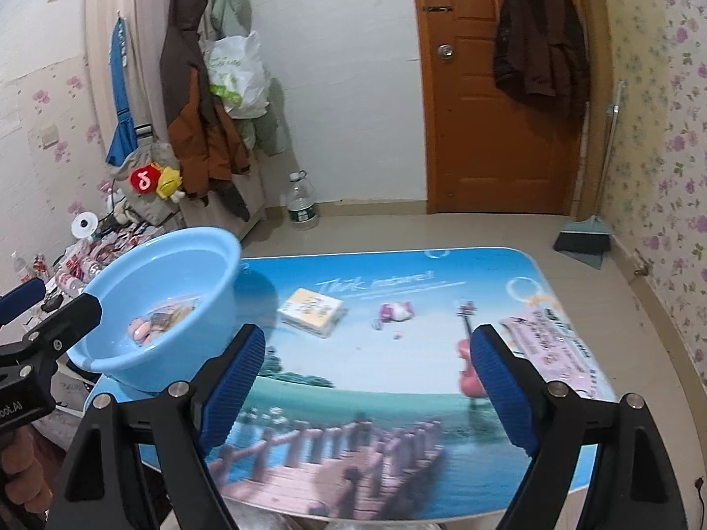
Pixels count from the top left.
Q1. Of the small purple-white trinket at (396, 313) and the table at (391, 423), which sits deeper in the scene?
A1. Looks like the small purple-white trinket.

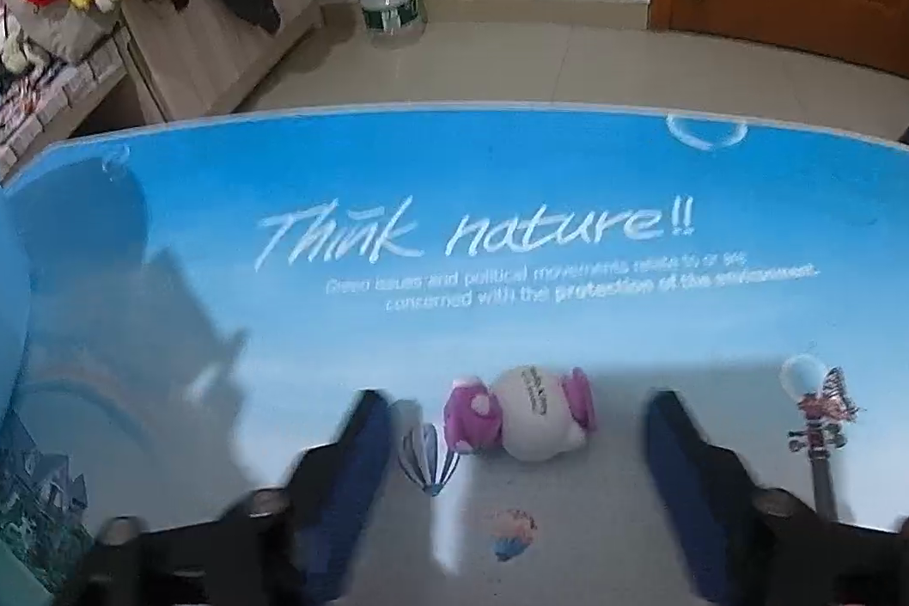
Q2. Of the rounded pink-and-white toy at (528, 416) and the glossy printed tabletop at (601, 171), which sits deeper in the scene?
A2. Looks like the glossy printed tabletop.

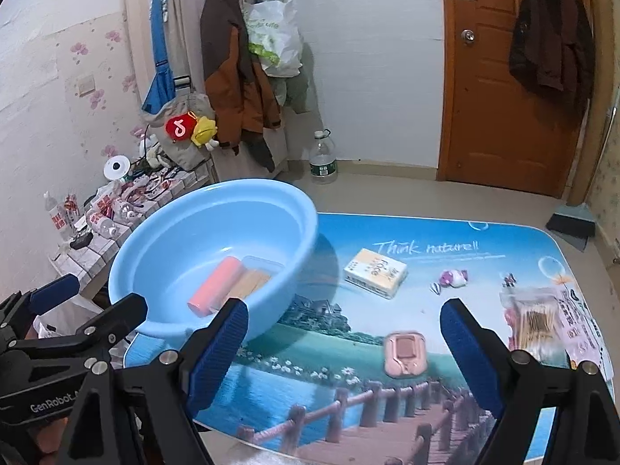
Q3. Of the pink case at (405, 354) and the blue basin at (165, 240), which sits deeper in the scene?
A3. Looks like the blue basin.

